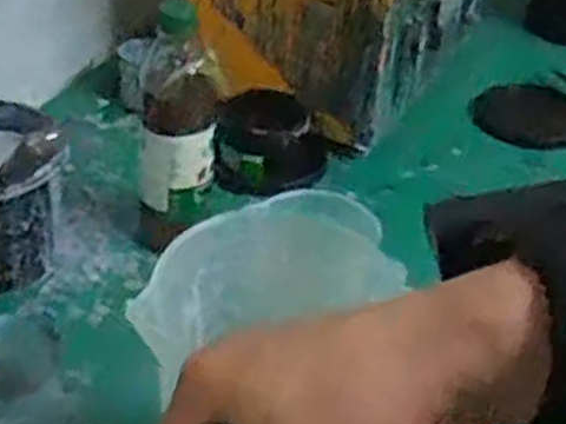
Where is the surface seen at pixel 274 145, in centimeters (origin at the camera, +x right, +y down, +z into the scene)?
(-0.9, -6.7, 92.9)

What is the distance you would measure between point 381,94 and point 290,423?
675 millimetres

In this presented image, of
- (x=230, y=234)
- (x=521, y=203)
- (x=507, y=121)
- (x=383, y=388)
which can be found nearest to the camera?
(x=383, y=388)

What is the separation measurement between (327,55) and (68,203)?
0.300m

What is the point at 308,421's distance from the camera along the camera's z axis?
1.036 feet

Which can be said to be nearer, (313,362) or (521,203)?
(313,362)

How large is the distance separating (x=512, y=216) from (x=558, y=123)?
787mm

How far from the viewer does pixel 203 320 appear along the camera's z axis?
0.555 metres

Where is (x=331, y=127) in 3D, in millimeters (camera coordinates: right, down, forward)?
(52, -90, 984)

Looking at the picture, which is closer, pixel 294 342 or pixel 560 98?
pixel 294 342

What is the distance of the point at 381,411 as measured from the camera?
31.2cm

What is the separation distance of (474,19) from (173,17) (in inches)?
21.79

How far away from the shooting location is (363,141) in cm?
98.7

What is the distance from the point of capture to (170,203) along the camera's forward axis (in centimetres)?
78.2

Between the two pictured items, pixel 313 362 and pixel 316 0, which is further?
pixel 316 0

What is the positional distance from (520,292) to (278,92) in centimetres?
67.4

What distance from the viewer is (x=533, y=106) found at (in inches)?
43.36

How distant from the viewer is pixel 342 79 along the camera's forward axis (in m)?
0.953

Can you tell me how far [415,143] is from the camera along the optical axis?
3.225 ft

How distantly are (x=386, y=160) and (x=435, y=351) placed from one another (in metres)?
0.695

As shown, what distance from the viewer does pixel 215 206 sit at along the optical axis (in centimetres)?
81.3

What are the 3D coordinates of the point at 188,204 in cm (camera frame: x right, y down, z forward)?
(-8.1, -0.7, 78.7)

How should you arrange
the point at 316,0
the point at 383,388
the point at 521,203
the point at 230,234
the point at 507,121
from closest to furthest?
1. the point at 383,388
2. the point at 521,203
3. the point at 230,234
4. the point at 316,0
5. the point at 507,121
